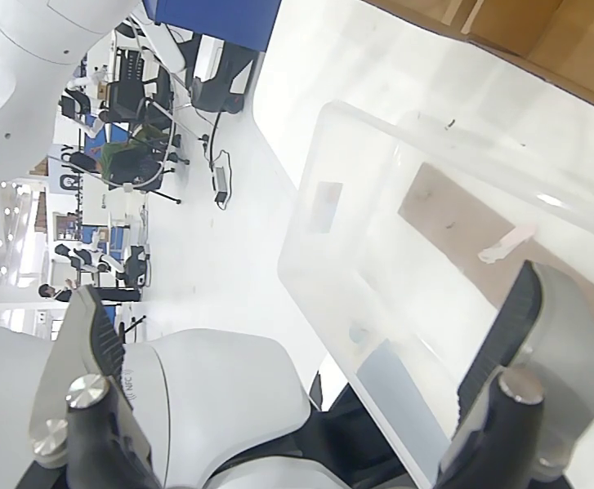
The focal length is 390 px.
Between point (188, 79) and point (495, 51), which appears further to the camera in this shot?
point (188, 79)

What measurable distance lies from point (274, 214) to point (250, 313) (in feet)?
1.816

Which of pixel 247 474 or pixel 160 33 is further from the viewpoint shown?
pixel 160 33

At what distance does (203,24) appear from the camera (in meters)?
1.225

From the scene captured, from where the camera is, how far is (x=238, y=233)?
2.310 metres

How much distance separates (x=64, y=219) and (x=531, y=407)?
479.9 cm

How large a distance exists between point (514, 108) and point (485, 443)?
31.7 centimetres

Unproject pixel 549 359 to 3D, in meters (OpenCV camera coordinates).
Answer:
(0.053, 0.024, 0.081)

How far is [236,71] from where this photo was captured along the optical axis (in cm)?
214.1

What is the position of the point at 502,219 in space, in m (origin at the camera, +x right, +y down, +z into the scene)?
(0.167, -0.021, 0.317)

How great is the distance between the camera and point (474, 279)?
0.336 m

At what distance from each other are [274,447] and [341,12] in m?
0.567

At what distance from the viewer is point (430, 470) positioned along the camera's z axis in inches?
10.59

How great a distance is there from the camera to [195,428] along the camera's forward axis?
1.383ft

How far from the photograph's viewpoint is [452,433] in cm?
34.1

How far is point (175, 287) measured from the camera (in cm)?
314.7

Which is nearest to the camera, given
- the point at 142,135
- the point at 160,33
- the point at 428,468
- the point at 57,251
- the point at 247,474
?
the point at 428,468

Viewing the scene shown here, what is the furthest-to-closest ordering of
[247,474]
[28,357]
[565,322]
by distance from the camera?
[247,474]
[28,357]
[565,322]

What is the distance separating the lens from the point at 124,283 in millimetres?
3575

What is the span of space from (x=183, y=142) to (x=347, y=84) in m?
2.867

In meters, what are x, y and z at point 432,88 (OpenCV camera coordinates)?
(0.134, -0.151, 0.386)

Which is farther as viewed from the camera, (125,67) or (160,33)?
(125,67)

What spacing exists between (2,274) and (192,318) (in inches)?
119.39
